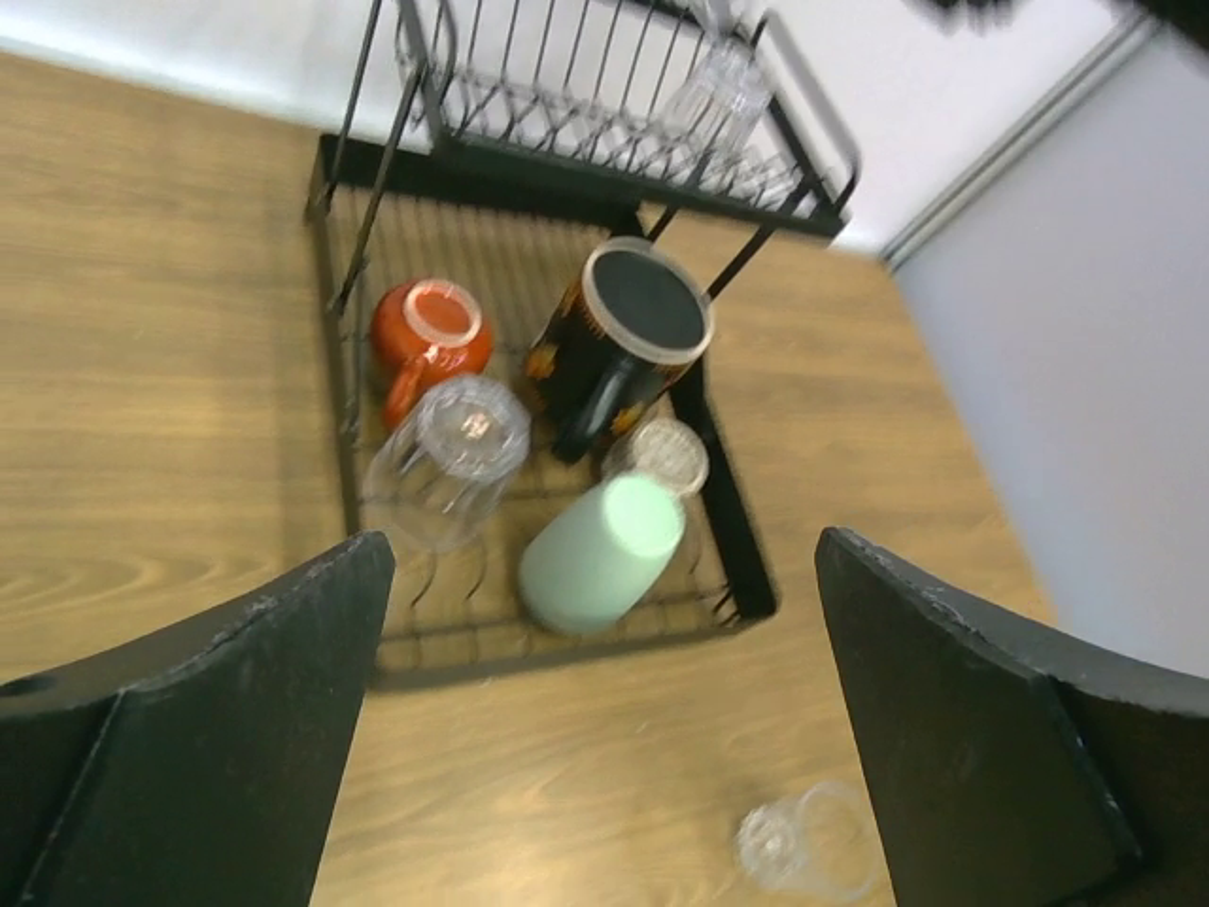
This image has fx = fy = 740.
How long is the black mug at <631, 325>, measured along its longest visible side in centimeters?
14.5 cm
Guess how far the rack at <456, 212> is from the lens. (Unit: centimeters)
64.2 cm
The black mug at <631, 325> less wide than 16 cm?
yes
